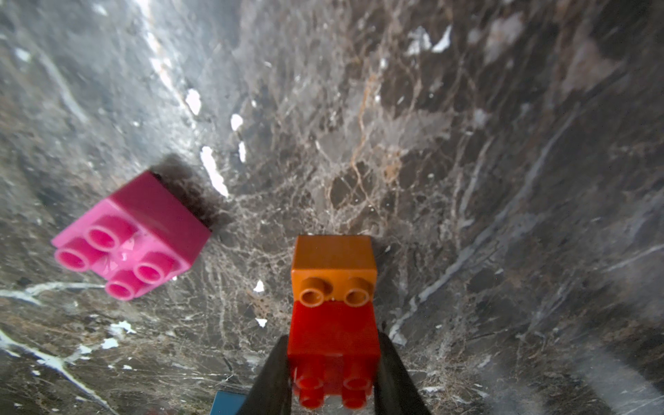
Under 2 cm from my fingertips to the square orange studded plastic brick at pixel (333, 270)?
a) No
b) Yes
a)
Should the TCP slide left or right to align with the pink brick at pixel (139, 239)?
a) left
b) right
a)
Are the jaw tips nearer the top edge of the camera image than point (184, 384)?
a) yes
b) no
a)
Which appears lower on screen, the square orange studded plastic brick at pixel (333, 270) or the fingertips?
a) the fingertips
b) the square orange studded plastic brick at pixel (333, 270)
a)
